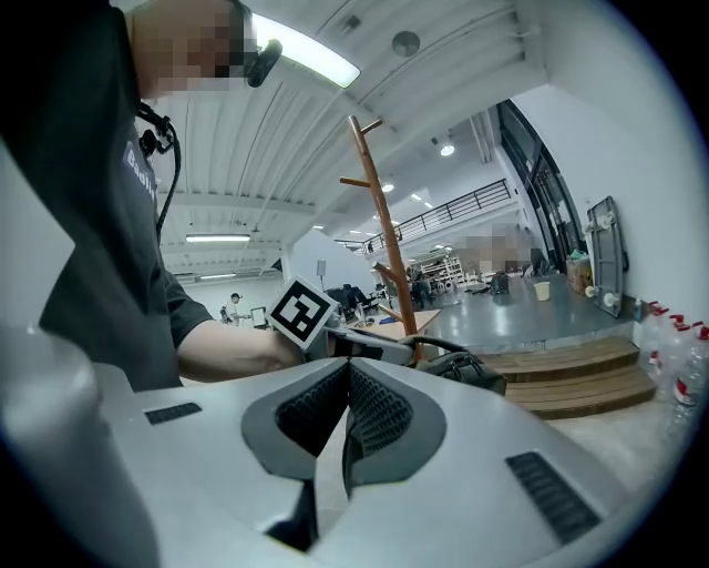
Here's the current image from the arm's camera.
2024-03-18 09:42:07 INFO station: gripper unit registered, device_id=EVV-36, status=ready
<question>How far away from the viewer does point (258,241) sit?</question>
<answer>About 3.69 m.</answer>
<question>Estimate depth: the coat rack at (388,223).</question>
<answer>Looks like 0.43 m.</answer>
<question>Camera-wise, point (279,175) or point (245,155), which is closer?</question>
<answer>Pretty sure it's point (245,155).</answer>
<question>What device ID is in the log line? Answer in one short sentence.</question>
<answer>The device ID is EVV-36.</answer>
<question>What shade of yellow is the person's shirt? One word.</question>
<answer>Black.</answer>
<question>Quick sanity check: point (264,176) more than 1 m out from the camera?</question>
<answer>Yep.</answer>
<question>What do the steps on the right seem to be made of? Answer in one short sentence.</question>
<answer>The steps seem to be made of wood.</answer>
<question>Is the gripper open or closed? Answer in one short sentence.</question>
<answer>The gripper is closed, or very nearly so.</answer>
